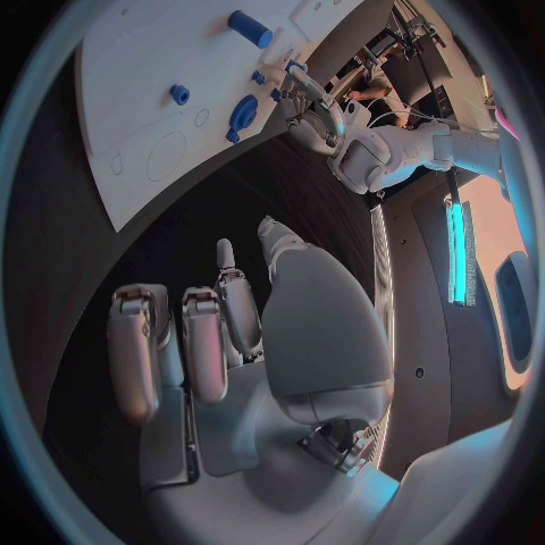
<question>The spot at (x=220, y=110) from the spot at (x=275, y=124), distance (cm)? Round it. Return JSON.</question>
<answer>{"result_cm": 34}</answer>
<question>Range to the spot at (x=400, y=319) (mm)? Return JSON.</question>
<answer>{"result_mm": 1089}</answer>
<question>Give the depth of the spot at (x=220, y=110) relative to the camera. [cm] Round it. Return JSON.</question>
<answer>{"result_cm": 17}</answer>
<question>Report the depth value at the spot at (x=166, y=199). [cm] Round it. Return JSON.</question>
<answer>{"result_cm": 23}</answer>
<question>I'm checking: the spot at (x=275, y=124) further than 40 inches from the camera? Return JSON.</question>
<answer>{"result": false}</answer>
